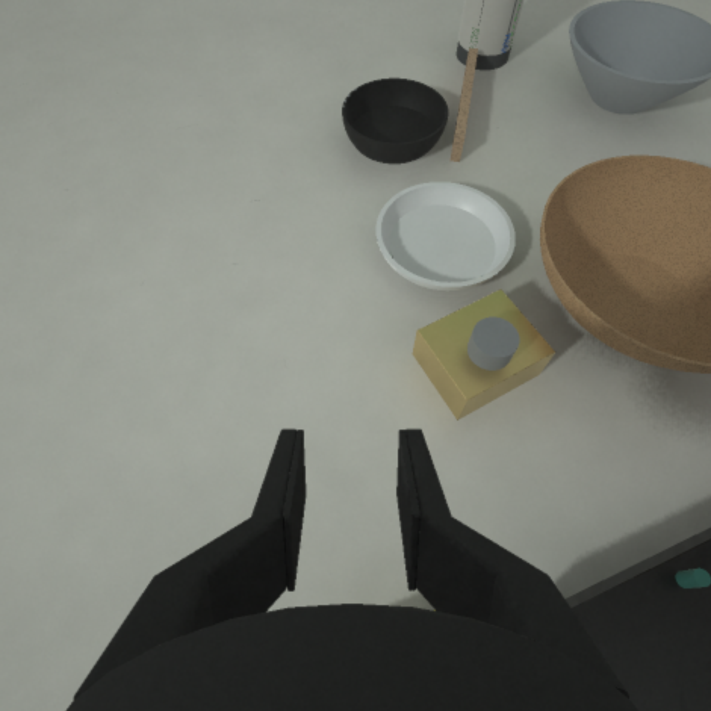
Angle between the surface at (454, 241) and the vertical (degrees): 90
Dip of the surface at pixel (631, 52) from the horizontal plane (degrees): 53
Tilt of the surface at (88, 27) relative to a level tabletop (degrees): 0
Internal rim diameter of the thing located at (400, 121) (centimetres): 8.6
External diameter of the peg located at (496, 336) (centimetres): 2.6
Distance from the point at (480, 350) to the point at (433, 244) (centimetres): 12.0
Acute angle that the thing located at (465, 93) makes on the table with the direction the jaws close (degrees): 77
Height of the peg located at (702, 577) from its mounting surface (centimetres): 1.4
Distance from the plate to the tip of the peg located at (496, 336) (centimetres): 1.6
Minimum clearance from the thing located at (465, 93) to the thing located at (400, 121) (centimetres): 0.8
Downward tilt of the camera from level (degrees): 63
